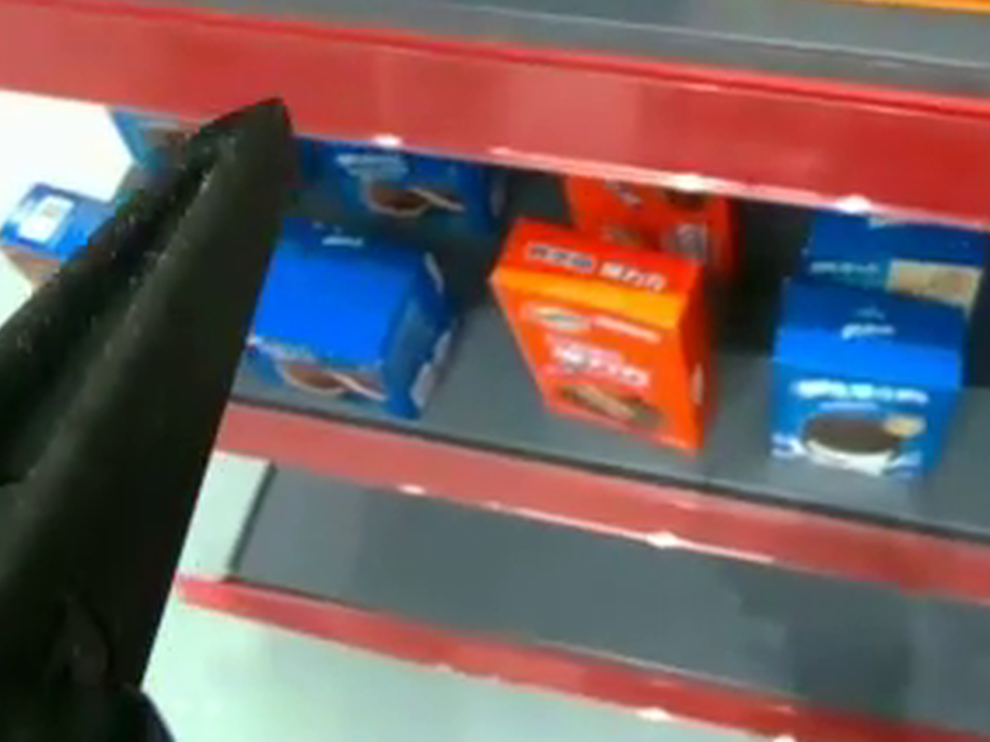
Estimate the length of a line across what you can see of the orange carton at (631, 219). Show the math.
Physical span ≈ 10.4 cm
Endpoints: (570, 207), (731, 240)
Span in pixels = sqrt((731 - 570)^2 + (240 - 207)^2) = 164 px
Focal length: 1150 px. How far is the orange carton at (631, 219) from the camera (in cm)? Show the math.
Depth = focal length * physical span / span in pixels = 1150 * 10.4 / 164 = 72.9 cm
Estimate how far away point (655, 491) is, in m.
0.708
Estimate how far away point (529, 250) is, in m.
0.593
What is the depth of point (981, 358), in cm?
72.3
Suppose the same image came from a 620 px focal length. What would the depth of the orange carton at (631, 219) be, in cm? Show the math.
Depth = focal length * physical span / span in pixels = 620 * 10.4 / 164 = 39.3 cm
